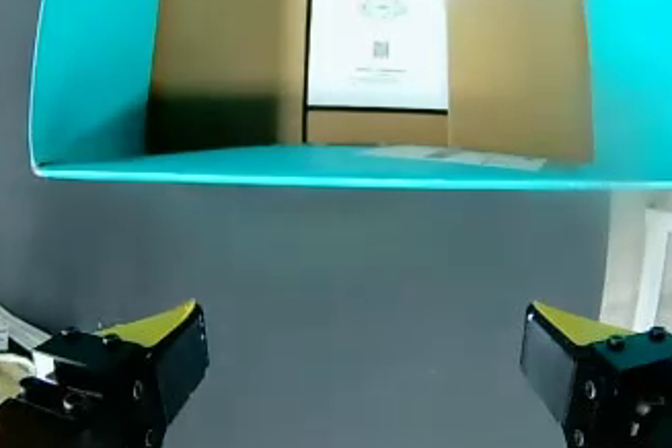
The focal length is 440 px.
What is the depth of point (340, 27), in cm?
34.8
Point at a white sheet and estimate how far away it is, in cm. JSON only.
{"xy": [375, 15], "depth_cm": 34.8}
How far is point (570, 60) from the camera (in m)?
0.346
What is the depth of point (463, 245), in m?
0.352
